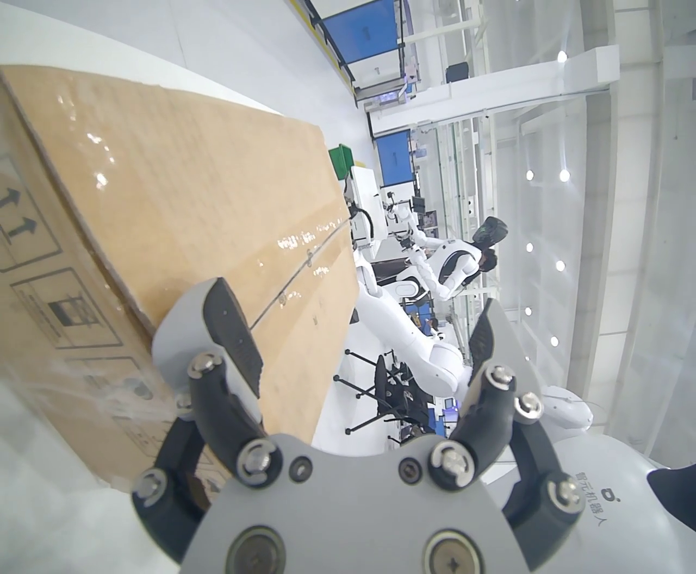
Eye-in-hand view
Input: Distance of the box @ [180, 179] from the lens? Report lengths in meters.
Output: It's 0.11 m away.
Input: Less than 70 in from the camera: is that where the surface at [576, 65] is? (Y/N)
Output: N.
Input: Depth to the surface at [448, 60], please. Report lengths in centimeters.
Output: Maybe 480 cm.
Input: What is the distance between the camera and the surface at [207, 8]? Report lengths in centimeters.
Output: I'd estimate 128 cm.
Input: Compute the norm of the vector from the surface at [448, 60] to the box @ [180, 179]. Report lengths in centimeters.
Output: It's about 667 cm.
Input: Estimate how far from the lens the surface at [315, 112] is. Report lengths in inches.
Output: About 109 in from the camera.
